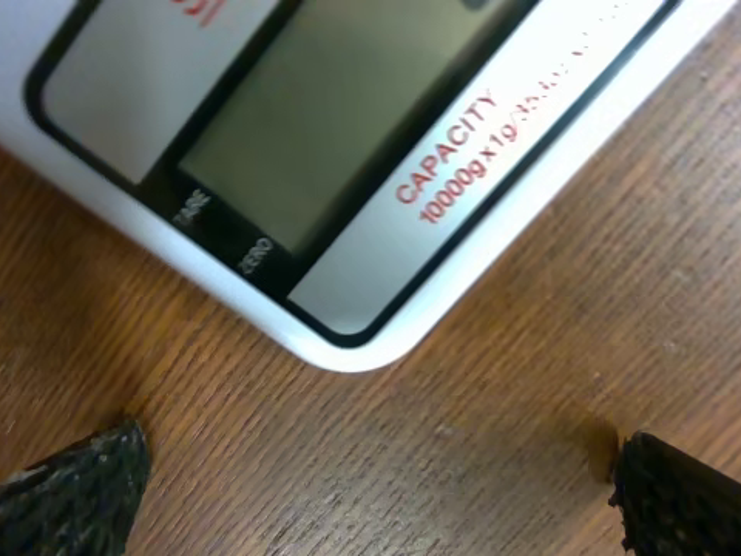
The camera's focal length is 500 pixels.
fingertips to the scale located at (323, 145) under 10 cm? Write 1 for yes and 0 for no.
1
